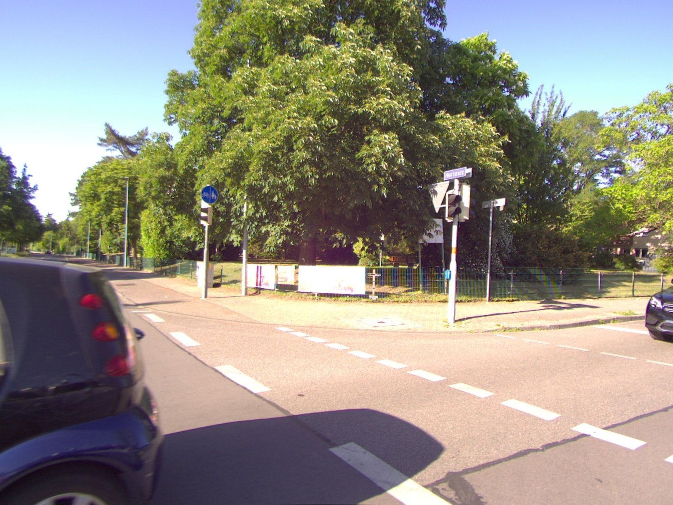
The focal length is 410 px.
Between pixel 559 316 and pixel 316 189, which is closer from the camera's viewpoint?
pixel 559 316

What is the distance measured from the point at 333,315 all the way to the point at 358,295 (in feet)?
9.03

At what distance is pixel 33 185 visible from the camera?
63.4 m

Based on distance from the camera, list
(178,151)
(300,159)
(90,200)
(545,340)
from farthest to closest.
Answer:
(90,200)
(178,151)
(300,159)
(545,340)

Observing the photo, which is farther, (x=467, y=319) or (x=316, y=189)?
(x=316, y=189)

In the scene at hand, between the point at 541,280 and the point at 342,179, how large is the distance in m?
11.0

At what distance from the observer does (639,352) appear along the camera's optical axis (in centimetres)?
666

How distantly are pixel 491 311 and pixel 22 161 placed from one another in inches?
2979

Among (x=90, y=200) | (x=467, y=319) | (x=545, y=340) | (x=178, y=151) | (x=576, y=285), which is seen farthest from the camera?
(x=90, y=200)

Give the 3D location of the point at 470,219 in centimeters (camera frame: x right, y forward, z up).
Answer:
(489, 1532, 118)

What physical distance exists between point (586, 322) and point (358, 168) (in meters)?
6.56

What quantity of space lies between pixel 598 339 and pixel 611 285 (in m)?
13.5

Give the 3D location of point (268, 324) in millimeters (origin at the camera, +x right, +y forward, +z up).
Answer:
(-1467, 8891, -1494)

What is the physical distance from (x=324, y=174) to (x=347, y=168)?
0.64 m

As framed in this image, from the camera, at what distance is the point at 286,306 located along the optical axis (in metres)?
11.3

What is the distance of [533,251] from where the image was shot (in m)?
18.0

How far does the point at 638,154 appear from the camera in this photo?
77.2ft

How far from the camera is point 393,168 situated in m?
10.6

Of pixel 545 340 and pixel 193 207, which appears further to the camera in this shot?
pixel 193 207

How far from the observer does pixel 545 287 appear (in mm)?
16004

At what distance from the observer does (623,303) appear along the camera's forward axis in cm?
1322

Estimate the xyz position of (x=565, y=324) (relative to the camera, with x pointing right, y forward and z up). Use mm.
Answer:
(5236, 9602, -1579)

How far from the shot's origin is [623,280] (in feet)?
68.4
